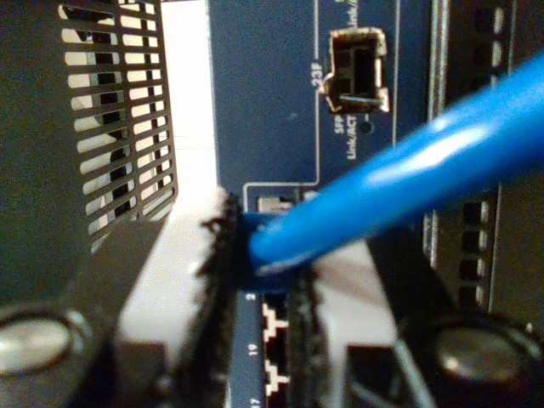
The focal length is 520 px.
Which is the far one, the spot at pixel (507, 249) or the spot at pixel (107, 170)? Tell me briefly.
The spot at pixel (107, 170) is further.
How far is the dark blue switch panel at (272, 84) from me, looking through this camera? Tell me briefly.
Maybe 0.104 m.
Calculate the distance from the dark blue switch panel at (272, 84) to the spot at pixel (224, 117). Tell me briefly.
0.012 m or so.
